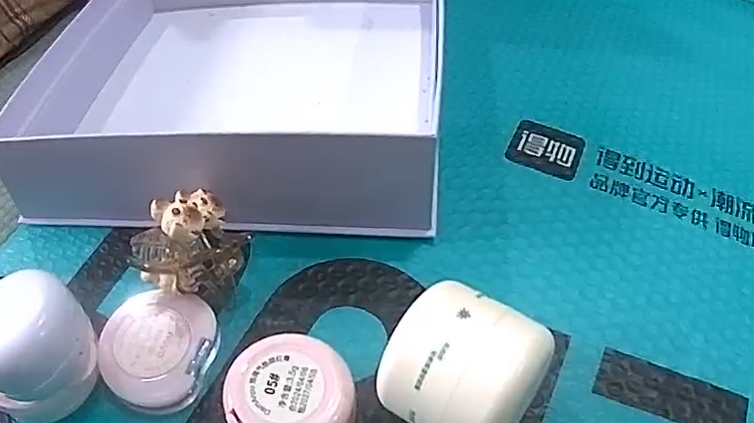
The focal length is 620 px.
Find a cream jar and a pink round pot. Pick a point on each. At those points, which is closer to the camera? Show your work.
Cream jar: at (464, 364), depth ≈ 18.9 cm
Pink round pot: at (289, 396), depth ≈ 21.4 cm
Comparison: 18.9 < 21.4
Closer to the camera: cream jar
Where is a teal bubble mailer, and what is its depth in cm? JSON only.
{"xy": [597, 76], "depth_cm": 36.0}
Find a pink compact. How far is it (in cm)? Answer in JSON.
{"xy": [159, 361], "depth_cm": 23.1}
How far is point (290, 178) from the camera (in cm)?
25.6
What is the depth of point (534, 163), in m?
0.31
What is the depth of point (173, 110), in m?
0.34
